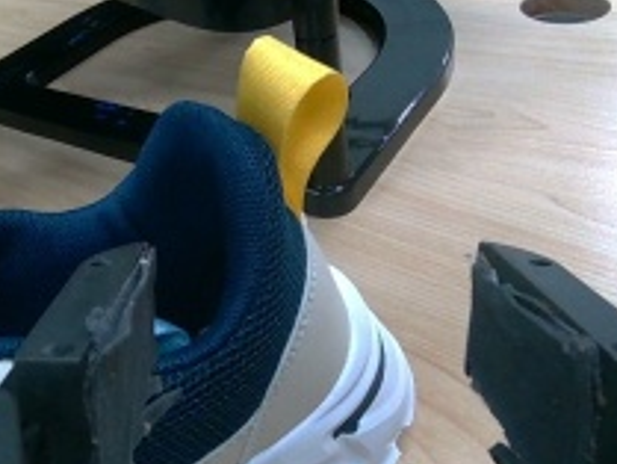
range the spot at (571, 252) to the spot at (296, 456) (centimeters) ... 14.3
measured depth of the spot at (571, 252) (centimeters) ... 24.7
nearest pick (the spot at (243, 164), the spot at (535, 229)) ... spot at (243, 164)
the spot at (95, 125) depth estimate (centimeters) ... 32.9
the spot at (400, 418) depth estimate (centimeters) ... 18.0
